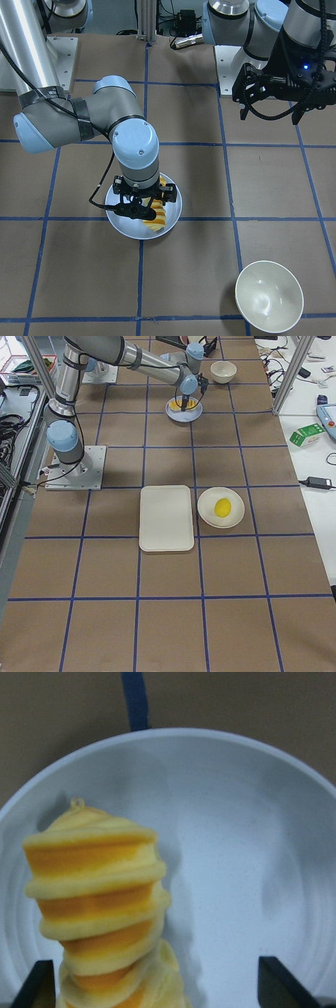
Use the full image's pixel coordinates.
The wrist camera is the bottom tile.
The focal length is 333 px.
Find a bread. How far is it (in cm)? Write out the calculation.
Pixel: (100, 910)
Endpoints: (39, 926), (170, 901)
Size in pixels = sqrt((170 - 39)^2 + (926 - 901)^2) = 133 px
Actual size ≈ 5.5 cm
Depth = focal length * actual size / size in pixels = 333 * 5.5 / 133 = 13.8 cm
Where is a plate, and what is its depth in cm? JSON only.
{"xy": [243, 853], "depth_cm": 16.9}
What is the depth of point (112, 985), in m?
0.13
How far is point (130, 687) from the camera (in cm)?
15.2
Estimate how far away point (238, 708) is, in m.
0.15
